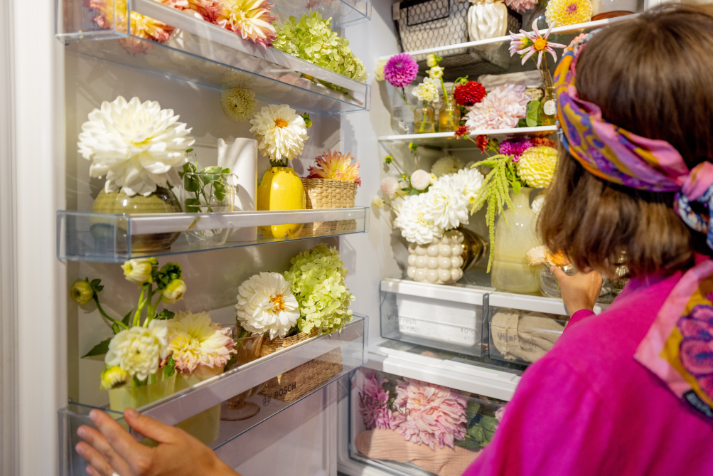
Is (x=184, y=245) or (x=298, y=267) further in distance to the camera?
(x=298, y=267)

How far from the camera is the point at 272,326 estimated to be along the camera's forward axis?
108cm

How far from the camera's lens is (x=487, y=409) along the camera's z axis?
4.50ft

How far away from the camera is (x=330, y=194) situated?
1.23 m

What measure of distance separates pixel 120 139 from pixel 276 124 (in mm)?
403

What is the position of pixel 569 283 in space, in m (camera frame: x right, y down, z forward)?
(0.50, 0.11, 1.15)

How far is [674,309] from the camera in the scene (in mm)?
530

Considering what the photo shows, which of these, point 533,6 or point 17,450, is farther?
point 533,6

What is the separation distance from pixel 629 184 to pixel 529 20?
3.90 feet

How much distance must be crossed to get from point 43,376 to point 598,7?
59.0 inches

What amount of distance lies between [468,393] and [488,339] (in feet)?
0.59

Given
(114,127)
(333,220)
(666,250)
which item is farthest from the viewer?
(333,220)

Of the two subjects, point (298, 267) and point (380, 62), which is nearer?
point (298, 267)

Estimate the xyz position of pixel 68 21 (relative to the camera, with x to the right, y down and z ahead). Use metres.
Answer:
(-0.44, -0.33, 0.75)

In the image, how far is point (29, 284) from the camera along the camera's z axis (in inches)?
31.6

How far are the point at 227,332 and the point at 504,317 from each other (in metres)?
0.83

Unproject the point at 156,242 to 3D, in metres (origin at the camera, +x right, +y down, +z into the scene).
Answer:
(-0.33, 0.01, 0.81)

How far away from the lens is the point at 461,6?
1529mm

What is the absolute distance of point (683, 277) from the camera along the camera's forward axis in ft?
1.81

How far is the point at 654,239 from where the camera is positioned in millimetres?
567

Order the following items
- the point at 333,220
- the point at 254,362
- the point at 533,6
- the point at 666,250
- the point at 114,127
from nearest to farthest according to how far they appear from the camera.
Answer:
the point at 666,250, the point at 114,127, the point at 254,362, the point at 333,220, the point at 533,6

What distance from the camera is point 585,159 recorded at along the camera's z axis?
0.60 m

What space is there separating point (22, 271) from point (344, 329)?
29.0 inches
